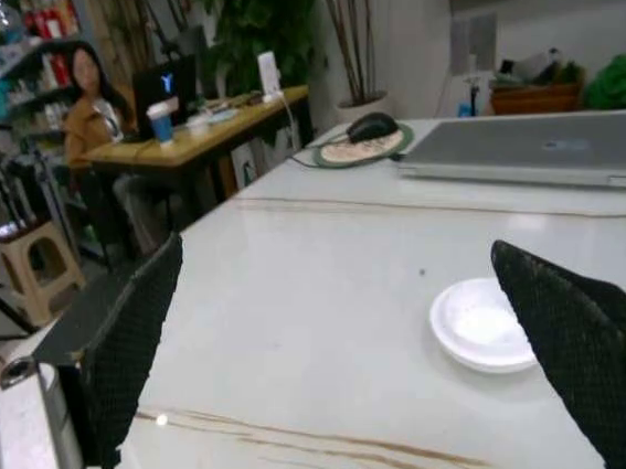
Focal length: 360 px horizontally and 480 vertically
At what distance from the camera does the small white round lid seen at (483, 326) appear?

Measured from the camera, the small white round lid seen at (483, 326) is 32.4 cm away.

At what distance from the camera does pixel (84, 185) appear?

Measured from the camera, pixel (84, 185) is 201.2 cm away.

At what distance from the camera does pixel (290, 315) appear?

Measured from the camera, pixel (290, 315) is 40.1 cm away.

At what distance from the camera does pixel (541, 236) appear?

Measured from the camera, pixel (541, 236) is 39.9 cm away.

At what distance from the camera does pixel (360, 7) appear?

Measured from the camera, pixel (360, 7) is 246.2 cm away.

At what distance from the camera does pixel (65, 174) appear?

Measured from the camera, pixel (65, 174) is 271.6 cm away.

